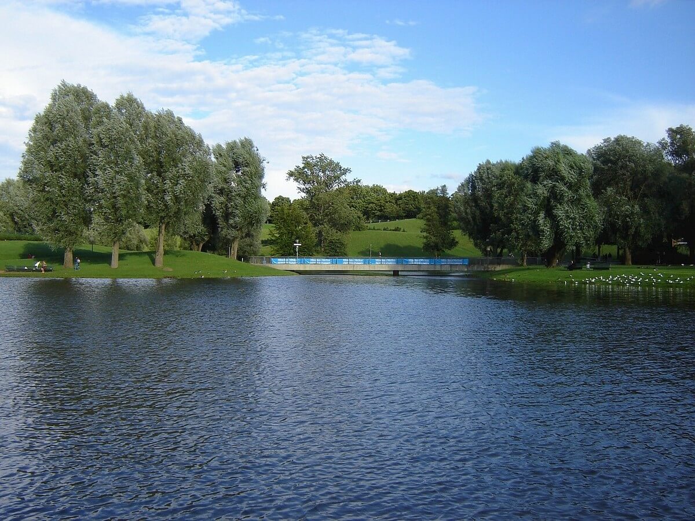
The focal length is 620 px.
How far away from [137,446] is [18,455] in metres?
2.73

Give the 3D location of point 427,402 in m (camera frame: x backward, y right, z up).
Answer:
(-20.06, 2.58, -4.58)

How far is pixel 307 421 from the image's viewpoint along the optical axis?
1789cm

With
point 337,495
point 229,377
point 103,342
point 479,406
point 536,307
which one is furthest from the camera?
point 536,307

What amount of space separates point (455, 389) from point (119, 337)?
61.0ft

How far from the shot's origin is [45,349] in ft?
92.9

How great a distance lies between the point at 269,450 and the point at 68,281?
2663 inches

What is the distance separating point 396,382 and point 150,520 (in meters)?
12.1

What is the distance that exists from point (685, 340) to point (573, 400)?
15.8m

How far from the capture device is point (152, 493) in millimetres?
13031

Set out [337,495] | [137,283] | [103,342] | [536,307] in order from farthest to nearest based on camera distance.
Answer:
[137,283], [536,307], [103,342], [337,495]

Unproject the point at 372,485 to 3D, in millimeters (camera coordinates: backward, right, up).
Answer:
(-13445, 546, -4878)

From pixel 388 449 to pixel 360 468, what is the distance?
1.38 metres

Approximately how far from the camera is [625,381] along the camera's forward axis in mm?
23078

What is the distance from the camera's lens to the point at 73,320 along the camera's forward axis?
125ft

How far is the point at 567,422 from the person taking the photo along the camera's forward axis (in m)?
18.1

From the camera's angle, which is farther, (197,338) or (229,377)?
(197,338)

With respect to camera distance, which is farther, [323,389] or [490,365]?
[490,365]

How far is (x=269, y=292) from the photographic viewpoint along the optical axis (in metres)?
63.2

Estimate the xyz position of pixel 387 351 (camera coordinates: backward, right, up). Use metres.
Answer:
(-29.02, 1.88, -4.24)

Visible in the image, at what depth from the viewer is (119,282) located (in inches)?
2906

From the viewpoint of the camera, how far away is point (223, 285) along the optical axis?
7269cm
